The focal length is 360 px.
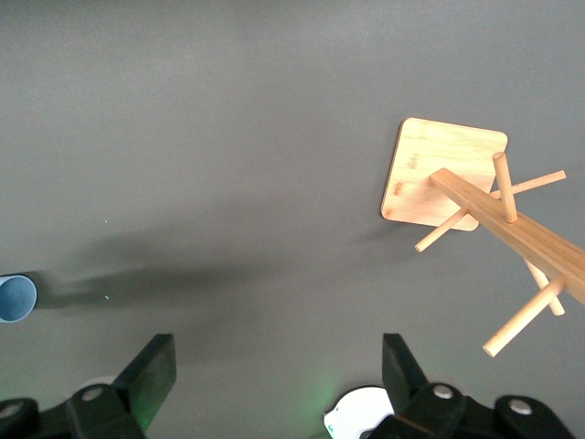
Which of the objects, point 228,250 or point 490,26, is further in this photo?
point 228,250

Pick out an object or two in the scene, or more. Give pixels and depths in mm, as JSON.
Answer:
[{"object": "cup", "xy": [17, 297], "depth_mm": 611}]

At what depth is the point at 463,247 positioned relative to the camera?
60.4 cm

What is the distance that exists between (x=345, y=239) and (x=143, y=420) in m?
0.50

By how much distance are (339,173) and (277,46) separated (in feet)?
0.68

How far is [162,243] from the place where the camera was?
0.60 meters

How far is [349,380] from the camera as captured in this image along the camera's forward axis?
708mm

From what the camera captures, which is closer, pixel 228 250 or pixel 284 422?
pixel 228 250

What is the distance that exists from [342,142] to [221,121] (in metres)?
0.18

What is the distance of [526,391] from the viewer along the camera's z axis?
71.8cm

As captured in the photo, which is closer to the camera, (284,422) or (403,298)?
(403,298)

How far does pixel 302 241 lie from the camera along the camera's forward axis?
0.60 meters

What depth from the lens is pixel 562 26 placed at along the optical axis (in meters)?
0.48

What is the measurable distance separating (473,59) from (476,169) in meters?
0.16

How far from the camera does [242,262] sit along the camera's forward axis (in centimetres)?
61.5

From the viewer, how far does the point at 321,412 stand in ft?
2.42

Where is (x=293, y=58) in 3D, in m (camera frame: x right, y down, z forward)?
(-0.002, -0.231, 0.500)

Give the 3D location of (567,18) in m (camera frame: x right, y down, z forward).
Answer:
(0.371, -0.276, 0.480)
